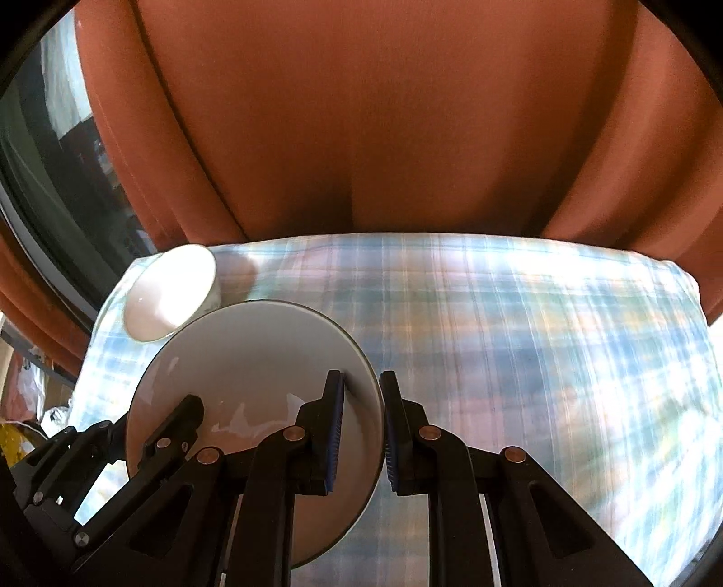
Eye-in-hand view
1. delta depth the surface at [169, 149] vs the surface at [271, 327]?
about 3.3in
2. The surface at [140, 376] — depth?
about 9.8in
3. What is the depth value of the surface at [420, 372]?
about 9.7in
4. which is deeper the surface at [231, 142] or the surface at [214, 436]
the surface at [231, 142]
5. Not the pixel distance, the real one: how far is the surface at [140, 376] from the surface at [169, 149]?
about 10.3in
